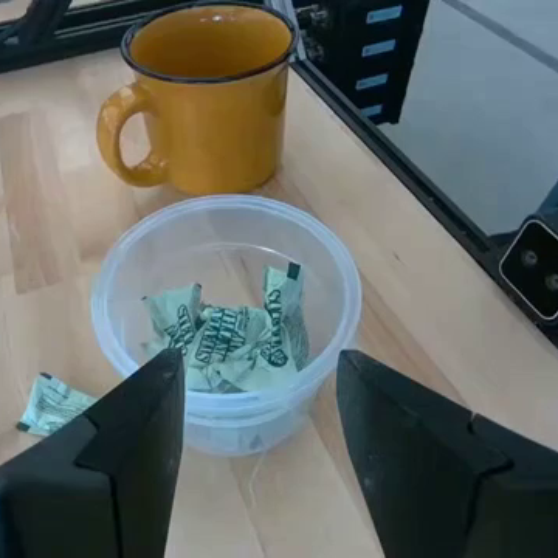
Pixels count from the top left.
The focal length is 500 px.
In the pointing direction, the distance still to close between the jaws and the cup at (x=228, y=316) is four inches.
